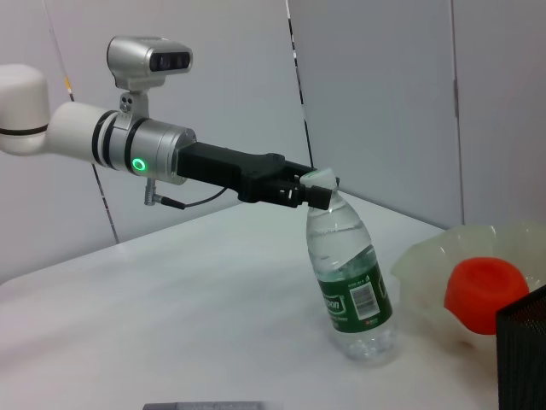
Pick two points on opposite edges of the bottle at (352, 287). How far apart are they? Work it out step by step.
True span ≈ 19.6 cm
Edges: (316, 171), (376, 363)
Span in the image = sqrt((376 - 316)^2 + (363 - 171)^2) = 201 px
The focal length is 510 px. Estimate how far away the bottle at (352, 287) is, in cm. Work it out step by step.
Distance = focal length * true span / span in the image = 510 * 19.6 / 201 = 49.7 cm
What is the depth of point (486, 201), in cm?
66.1
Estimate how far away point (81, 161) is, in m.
0.866
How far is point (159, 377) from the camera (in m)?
0.534
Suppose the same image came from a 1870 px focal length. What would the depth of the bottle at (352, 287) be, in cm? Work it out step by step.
Distance = focal length * true span / span in the image = 1870 * 19.6 / 201 = 182.3 cm
